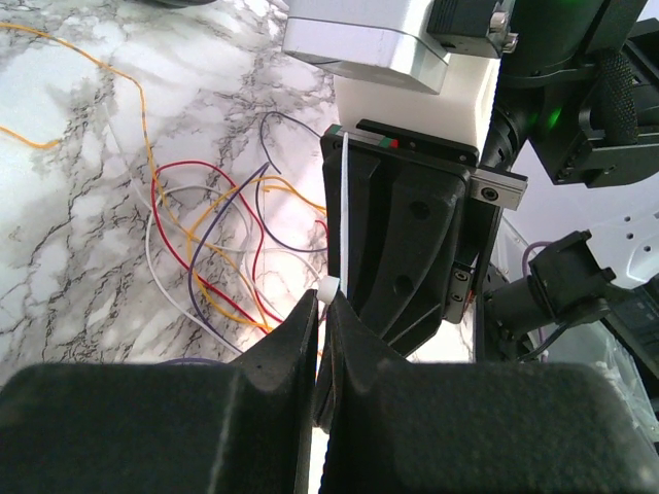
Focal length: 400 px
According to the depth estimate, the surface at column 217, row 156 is 326 millimeters from the camera.
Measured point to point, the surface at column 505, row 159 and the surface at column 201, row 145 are 229 millimeters apart.
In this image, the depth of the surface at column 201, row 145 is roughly 320 millimeters.
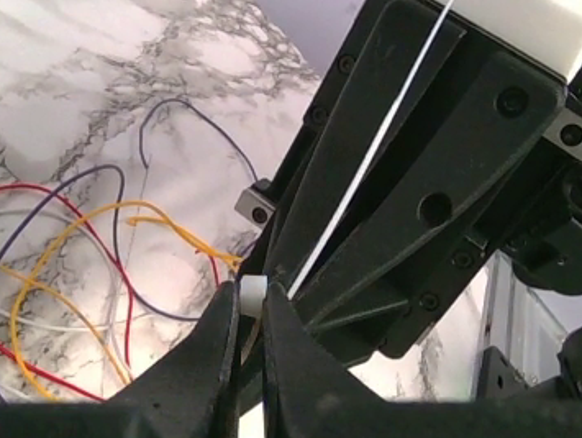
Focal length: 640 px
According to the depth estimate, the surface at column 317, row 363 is 97 millimeters from the camera.
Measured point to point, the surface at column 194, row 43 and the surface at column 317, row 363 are 470 millimeters apart.
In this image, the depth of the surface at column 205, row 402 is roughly 80 millimeters.
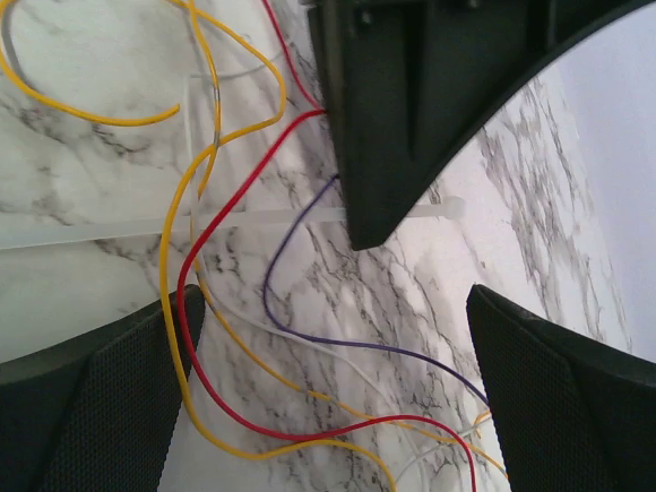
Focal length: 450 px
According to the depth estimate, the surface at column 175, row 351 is 127 millimeters from the camera.
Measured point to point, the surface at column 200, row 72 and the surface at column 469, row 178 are 196 millimeters apart.
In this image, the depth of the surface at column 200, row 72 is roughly 173 millimeters.
